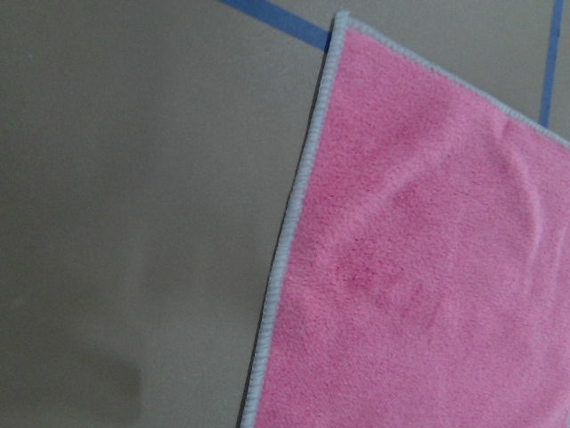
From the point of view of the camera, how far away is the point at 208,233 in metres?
0.174

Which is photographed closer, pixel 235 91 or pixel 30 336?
pixel 30 336

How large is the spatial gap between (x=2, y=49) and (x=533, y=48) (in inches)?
11.44

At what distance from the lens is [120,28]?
15.8 centimetres

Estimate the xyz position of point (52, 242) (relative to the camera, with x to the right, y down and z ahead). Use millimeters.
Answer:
(-84, 10, 149)

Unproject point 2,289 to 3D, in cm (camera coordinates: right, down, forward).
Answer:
(-9.8, 2.5, 14.2)

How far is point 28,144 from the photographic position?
14.5cm

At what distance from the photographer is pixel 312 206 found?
19.4 centimetres

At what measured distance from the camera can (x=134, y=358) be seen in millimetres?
162

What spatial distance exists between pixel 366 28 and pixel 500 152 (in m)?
0.113

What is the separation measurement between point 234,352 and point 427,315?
0.108 m

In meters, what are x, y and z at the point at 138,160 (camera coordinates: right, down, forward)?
(-0.057, -0.022, 0.161)

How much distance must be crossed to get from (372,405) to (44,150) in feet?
0.614

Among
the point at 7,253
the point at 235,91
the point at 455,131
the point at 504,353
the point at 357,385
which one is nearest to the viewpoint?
the point at 7,253

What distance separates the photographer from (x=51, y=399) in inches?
5.87

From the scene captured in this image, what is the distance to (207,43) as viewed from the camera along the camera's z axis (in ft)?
0.566

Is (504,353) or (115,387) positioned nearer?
(115,387)

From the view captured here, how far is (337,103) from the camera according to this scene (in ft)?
0.655

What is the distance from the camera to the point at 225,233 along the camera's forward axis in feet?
0.581

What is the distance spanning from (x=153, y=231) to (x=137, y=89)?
5.6cm

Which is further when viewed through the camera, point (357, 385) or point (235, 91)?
point (357, 385)

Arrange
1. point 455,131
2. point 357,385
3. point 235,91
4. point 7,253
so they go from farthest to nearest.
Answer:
point 455,131 → point 357,385 → point 235,91 → point 7,253

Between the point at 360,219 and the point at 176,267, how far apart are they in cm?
9.1
